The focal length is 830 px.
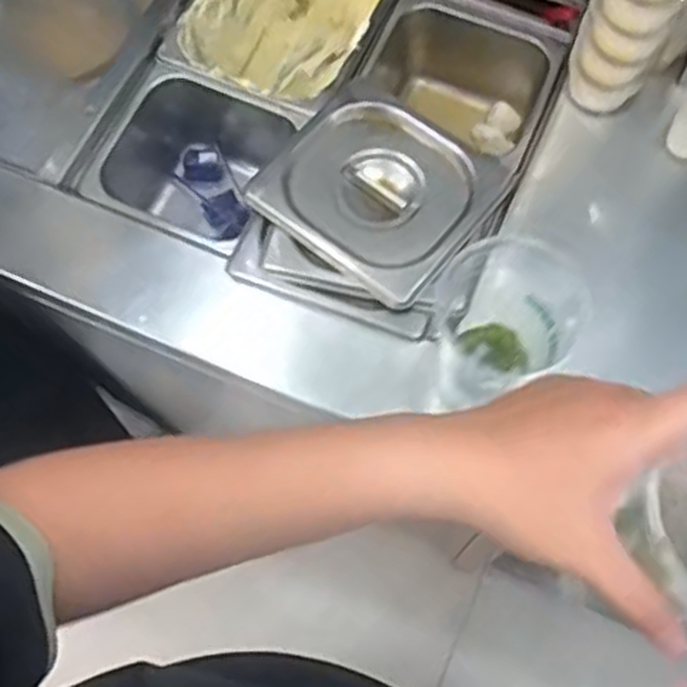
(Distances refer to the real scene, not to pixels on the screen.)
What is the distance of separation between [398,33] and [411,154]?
0.150m

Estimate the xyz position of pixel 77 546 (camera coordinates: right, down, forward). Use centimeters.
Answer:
(-11.2, 8.6, 36.0)

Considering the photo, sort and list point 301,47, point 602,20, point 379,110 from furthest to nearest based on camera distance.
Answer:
1. point 301,47
2. point 379,110
3. point 602,20

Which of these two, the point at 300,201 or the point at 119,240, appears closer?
the point at 300,201

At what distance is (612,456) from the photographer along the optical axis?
326mm

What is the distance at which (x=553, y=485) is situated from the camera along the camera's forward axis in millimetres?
330

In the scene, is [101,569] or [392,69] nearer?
[101,569]

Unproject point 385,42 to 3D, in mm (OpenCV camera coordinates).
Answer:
(41, -286, 790)

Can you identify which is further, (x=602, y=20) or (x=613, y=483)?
(x=602, y=20)

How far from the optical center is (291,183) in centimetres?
70.4

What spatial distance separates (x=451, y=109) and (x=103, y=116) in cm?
34.6

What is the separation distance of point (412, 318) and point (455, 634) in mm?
805

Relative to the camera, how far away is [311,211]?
2.288 feet

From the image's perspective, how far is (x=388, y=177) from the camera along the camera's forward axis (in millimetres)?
699

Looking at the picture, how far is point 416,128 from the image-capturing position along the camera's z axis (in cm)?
72.2

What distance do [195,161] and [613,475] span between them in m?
0.611

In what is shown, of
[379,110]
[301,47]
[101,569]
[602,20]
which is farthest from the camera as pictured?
[301,47]

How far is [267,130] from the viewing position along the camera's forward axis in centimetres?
89.4

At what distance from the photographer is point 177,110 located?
0.837m

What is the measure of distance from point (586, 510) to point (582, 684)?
1.074 metres

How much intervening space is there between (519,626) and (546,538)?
104.8 cm

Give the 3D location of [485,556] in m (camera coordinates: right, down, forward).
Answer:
(0.225, 0.335, 1.296)

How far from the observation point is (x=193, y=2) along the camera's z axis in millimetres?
788
